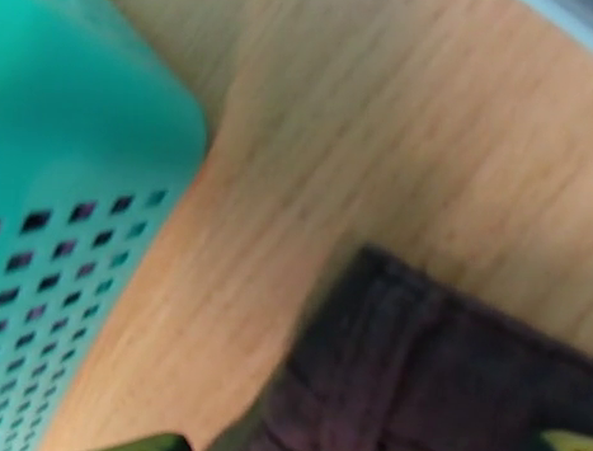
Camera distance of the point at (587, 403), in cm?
Its depth is about 9.5 cm.

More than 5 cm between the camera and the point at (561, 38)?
yes

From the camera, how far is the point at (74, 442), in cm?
Depth: 18.6 cm.

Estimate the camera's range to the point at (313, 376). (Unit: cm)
Approximately 12.5 cm.

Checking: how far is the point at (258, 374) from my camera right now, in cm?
Somewhere near 13.9 cm.

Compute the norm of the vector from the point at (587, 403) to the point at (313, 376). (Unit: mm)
roughly 63 mm

